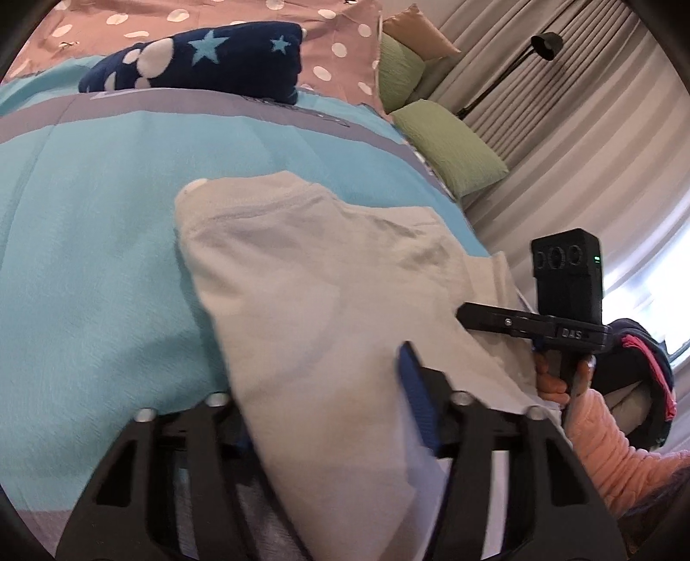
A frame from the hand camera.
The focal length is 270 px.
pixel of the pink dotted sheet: (x=337, y=52)
